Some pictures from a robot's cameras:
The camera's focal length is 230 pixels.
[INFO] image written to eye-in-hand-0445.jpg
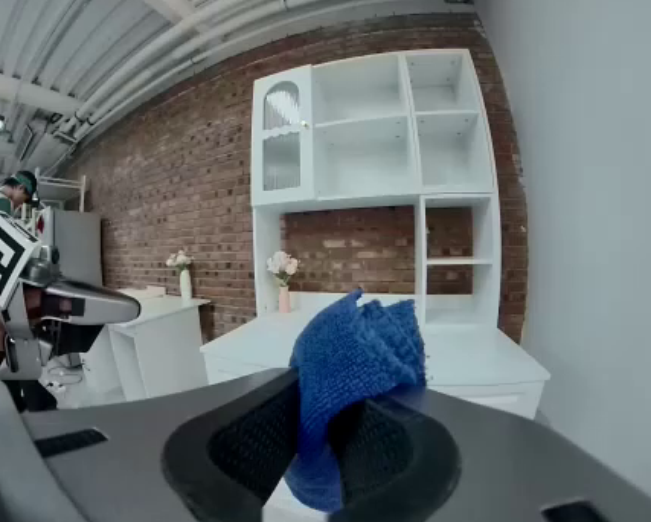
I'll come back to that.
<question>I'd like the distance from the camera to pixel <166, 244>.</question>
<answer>1.6 m</answer>
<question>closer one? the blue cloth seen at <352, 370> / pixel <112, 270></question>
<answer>the blue cloth seen at <352, 370></answer>
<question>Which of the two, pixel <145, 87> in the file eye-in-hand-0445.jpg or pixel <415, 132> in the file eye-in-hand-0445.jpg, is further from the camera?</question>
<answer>pixel <145, 87> in the file eye-in-hand-0445.jpg</answer>
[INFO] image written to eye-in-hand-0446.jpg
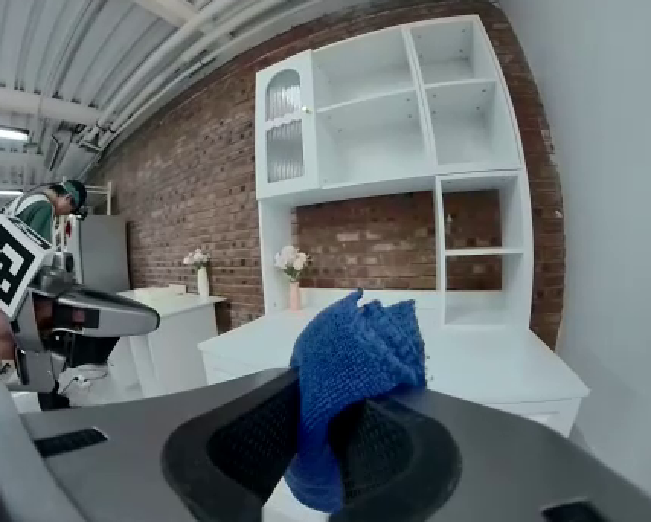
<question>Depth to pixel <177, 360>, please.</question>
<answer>1.1 m</answer>
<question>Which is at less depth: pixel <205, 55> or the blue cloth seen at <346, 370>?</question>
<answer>the blue cloth seen at <346, 370></answer>
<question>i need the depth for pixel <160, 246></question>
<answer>1.8 m</answer>
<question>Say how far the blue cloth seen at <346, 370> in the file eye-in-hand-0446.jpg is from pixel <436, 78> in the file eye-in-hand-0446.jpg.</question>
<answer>1.2 m</answer>
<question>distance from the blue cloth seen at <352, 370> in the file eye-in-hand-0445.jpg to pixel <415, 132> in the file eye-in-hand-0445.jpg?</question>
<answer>1.0 m</answer>
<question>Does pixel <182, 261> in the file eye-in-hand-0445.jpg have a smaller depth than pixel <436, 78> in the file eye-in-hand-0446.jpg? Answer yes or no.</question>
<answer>no</answer>
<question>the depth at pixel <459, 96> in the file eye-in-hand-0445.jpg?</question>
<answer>0.9 m</answer>
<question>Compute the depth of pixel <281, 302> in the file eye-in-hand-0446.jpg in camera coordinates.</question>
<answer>1.1 m</answer>
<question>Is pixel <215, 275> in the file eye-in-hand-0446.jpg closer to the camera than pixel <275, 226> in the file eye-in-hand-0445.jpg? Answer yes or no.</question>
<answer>no</answer>
